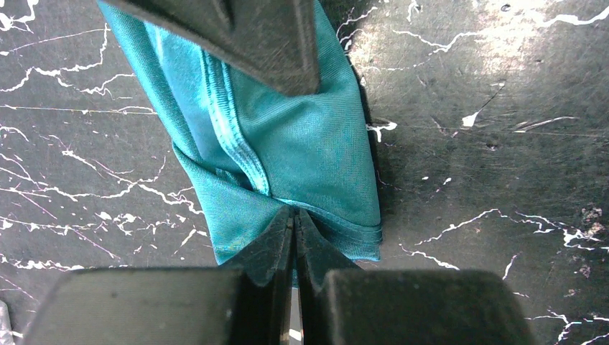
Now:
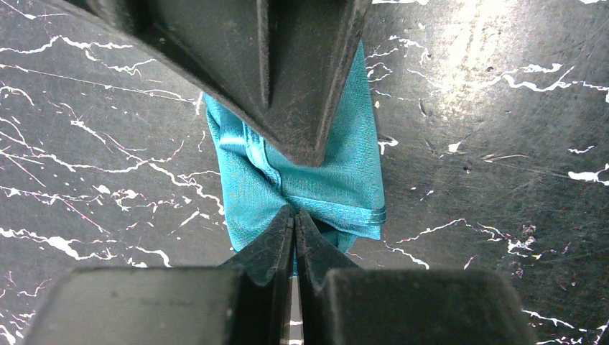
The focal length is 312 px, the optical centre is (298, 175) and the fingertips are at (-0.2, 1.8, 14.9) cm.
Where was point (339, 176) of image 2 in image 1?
[326, 179]
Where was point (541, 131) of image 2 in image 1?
[593, 79]
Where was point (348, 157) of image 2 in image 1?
[334, 154]
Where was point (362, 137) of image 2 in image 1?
[344, 127]
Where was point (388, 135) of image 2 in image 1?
[382, 117]
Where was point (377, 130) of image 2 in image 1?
[367, 114]
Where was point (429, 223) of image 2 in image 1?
[452, 219]
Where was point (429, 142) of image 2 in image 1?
[436, 119]
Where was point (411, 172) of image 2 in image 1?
[419, 159]
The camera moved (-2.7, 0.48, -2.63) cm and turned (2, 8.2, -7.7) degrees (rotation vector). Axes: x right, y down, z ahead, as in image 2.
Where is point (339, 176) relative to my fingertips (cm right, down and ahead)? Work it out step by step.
In image 1: (326, 179)
Lens distortion: small
With the camera's turn undone = (326, 179) rotated by (-2, -8.2, 7.7) degrees = (280, 191)
Shift in x = 280 - 339 = -59 px
Pixels from centre = 280 - 298 = -18 px
Depth = (focal length · move right - pixels from centre · move ahead) / shift = (312 · (-2.7) - (-18) · (-2.63)) / (-59) = (-842.4 - 47.34) / (-59) = -889.74 / (-59) = 15.1 cm
Right of the camera = (x - centre x) · depth / focal length = (339 - 298) · 15.1 / 312 = 2.0 cm
Down from the camera = (y - centre y) · depth / focal length = (176 - 175) · 15.1 / 312 = 0.0 cm
Offset = (right, down, depth) - fingertips = (2.0, 0.0, 15.1) - (-0.2, 1.8, 14.9) = (2.2, -1.8, 0.2) cm
Between the fingers? maybe
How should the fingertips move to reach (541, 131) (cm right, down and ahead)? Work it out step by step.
In image 1: (593, 79)
Lens distortion: small
With the camera's turn undone = (593, 79) rotated by (-2, -8.2, 7.7) degrees = (524, 133)
Shift in x = 524 - 541 = -17 px
Pixels from centre = 524 - 298 = 226 px
Depth = (focal length · move right - pixels from centre · move ahead) / shift = (312 · (-2.7) - 226 · (-2.63)) / (-17) = (-842.4 - (-594.38)) / (-17) = -248.02 / (-17) = 14.6 cm
Right of the camera = (x - centre x) · depth / focal length = (541 - 298) · 14.6 / 312 = 11.4 cm
Down from the camera = (y - centre y) · depth / focal length = (131 - 175) · 14.6 / 312 = -2.1 cm
Offset = (right, down, depth) - fingertips = (11.4, -2.1, 14.6) - (-0.2, 1.8, 14.9) = (11.6, -3.9, -0.3) cm
Between the fingers? no
